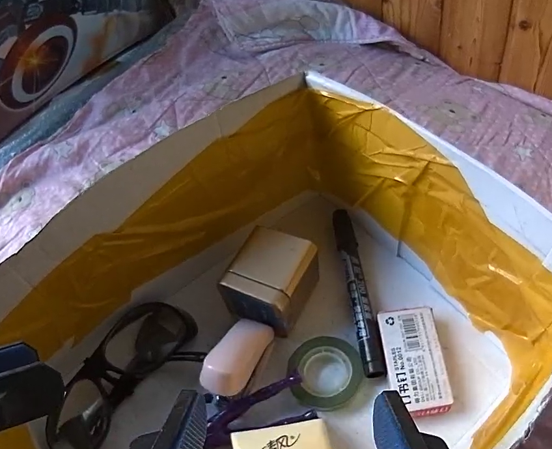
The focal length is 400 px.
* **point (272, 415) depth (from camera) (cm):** 22.9
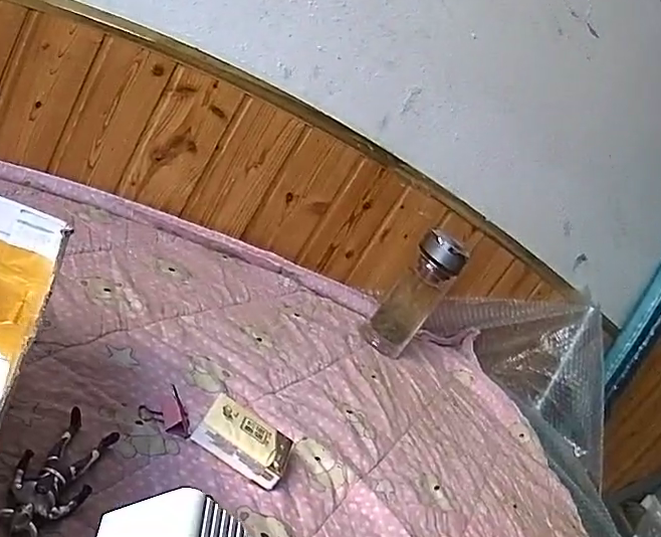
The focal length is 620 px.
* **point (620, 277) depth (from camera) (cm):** 121.0
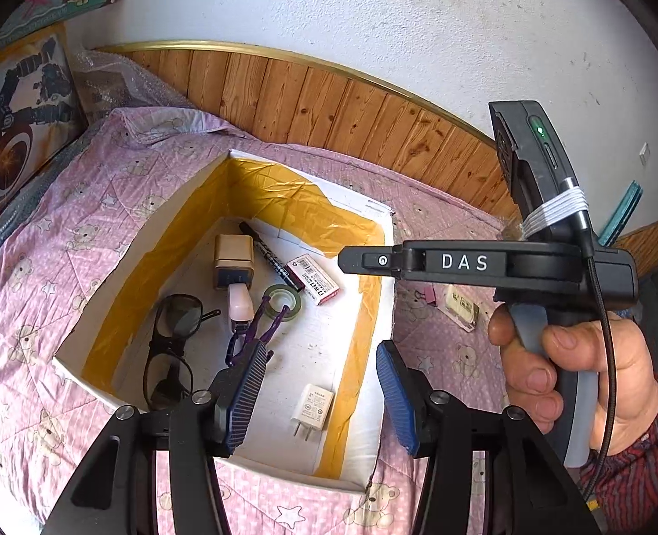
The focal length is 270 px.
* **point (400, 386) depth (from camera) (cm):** 8.6
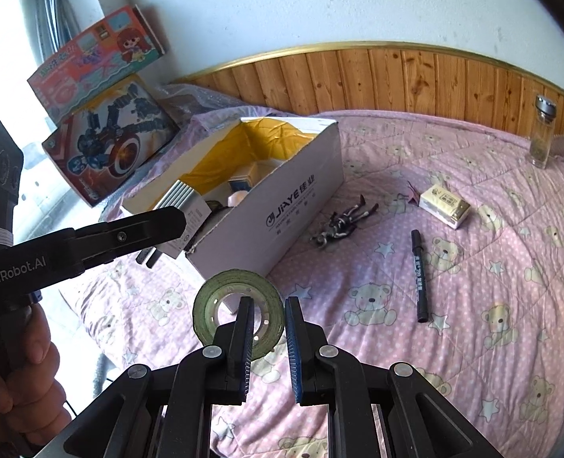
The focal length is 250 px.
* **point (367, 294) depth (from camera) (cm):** 27.5
